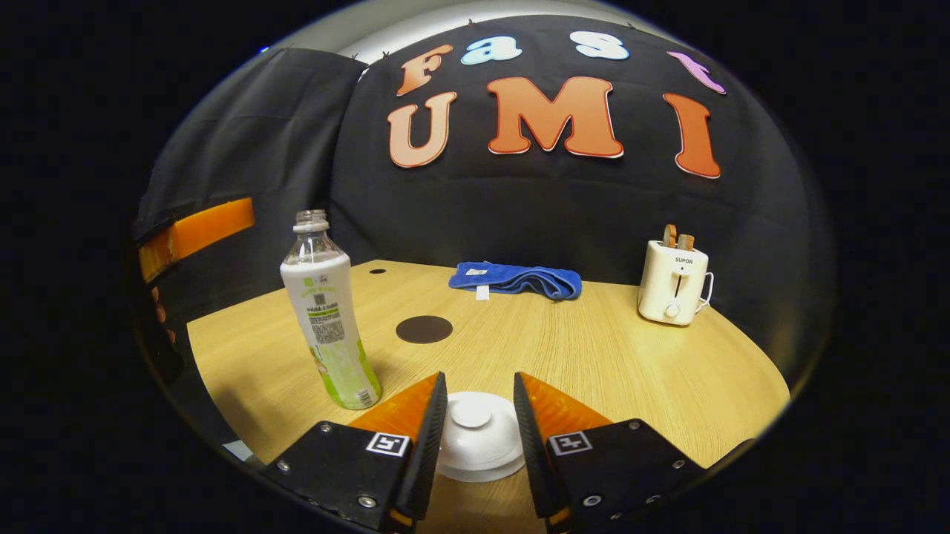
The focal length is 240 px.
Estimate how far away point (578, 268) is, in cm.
60.2
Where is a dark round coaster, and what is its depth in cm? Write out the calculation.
Pixel: (424, 328)
Edge pixels: (395, 329), (453, 329)
Apparent size = 453 - 395 = 58 px
True size ~ 9.9 cm
Distance from the camera = focal length * true size / apparent size = 240 * 9.9 / 58 = 41.0 cm
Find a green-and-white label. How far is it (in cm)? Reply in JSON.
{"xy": [326, 319], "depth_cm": 15.5}
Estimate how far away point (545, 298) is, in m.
0.528
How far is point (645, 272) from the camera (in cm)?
42.7
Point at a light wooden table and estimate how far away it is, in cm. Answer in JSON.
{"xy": [608, 356], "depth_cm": 28.3}
